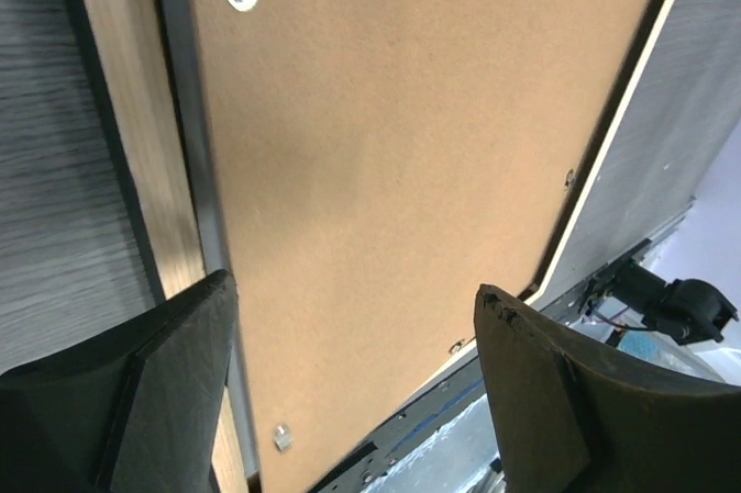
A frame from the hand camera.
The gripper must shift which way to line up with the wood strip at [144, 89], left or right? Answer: left
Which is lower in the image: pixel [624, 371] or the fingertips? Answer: pixel [624, 371]
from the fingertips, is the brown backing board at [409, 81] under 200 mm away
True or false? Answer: true
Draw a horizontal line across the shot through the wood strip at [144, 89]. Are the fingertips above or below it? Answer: below
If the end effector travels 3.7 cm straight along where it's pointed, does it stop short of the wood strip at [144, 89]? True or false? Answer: false
